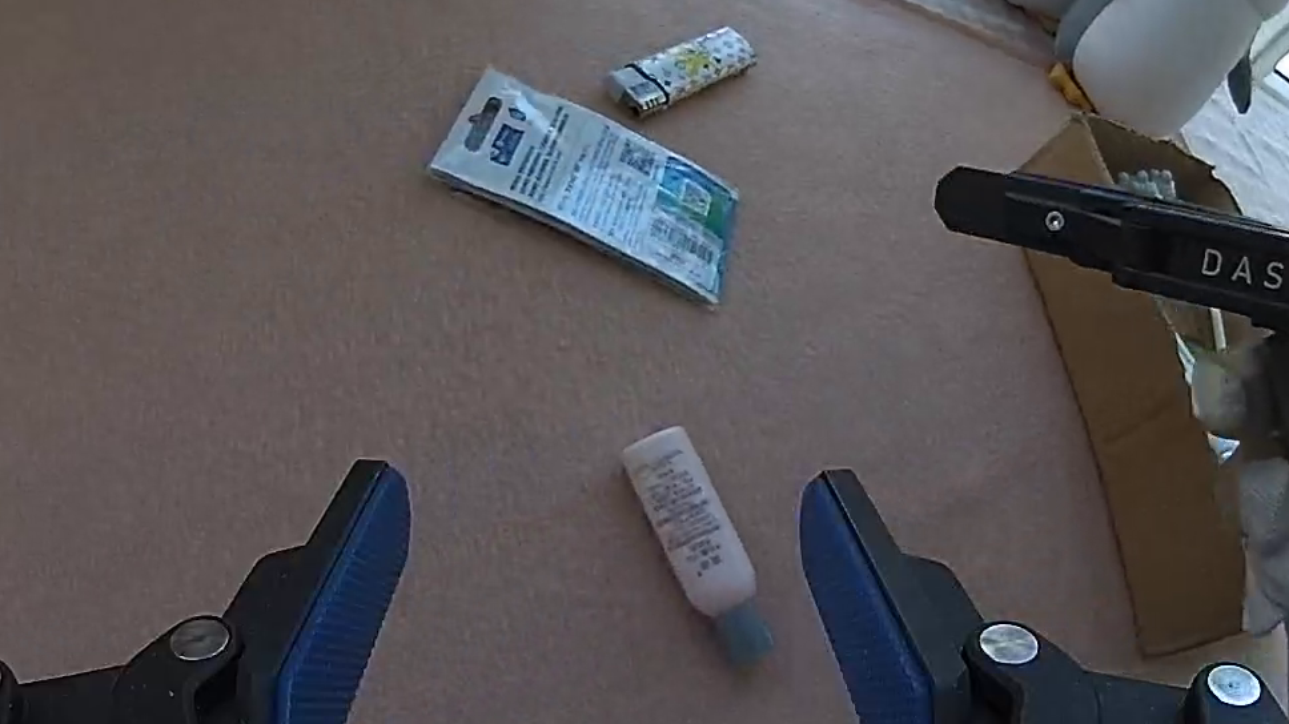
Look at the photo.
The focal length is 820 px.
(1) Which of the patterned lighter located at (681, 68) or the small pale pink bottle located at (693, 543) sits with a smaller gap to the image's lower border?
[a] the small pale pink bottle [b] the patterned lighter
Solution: a
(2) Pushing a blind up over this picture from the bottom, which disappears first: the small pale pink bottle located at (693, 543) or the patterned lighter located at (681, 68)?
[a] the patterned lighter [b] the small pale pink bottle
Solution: b
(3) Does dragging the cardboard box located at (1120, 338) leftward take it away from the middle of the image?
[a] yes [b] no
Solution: b
